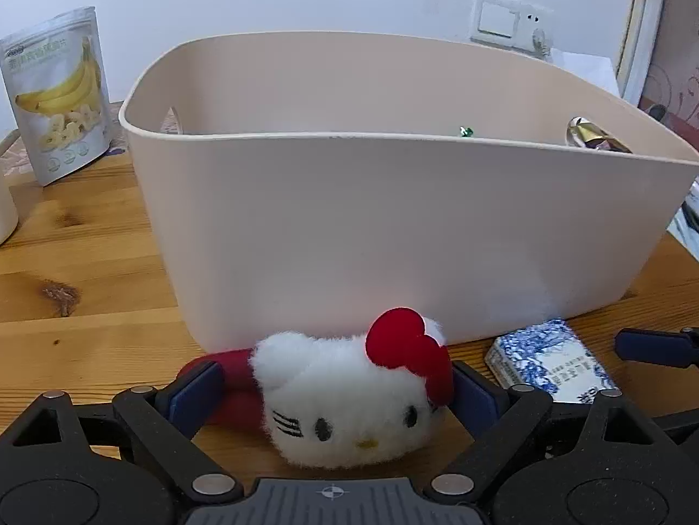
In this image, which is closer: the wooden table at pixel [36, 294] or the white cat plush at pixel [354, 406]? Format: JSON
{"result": "white cat plush"}
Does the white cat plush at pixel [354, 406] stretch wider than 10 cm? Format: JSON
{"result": false}
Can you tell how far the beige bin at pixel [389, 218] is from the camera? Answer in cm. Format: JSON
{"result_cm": 11.9}
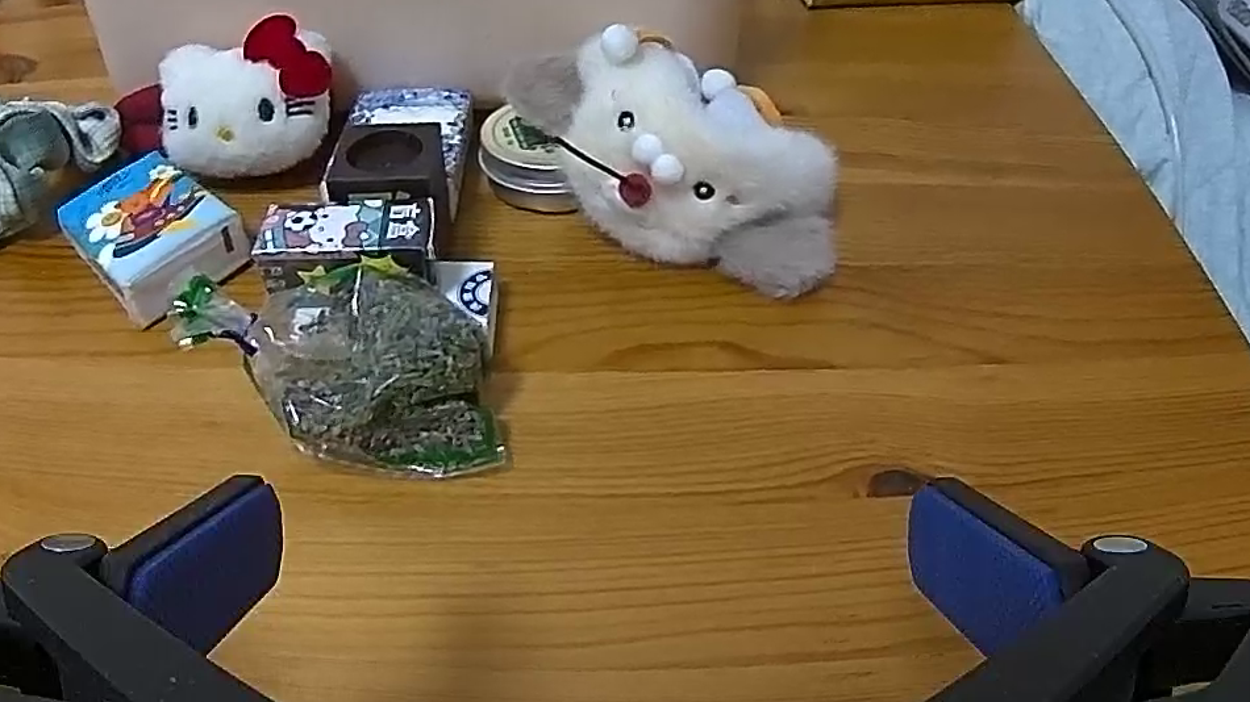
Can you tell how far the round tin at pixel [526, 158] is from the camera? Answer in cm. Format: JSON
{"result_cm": 33.4}
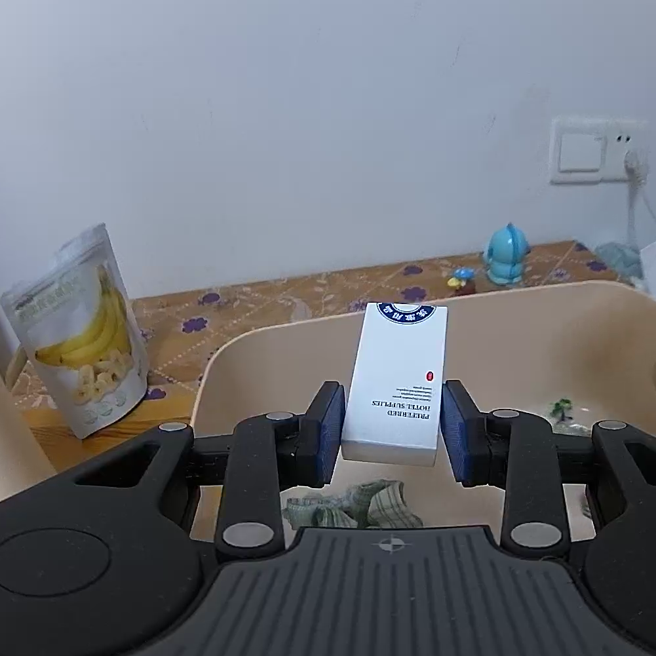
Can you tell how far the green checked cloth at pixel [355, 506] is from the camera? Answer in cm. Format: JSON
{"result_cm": 24.9}
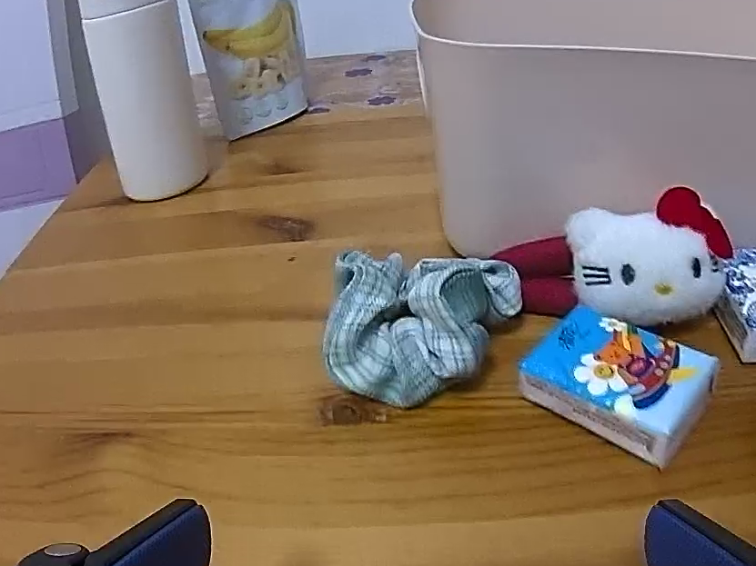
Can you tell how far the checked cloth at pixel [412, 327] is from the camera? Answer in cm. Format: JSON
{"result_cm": 25.5}
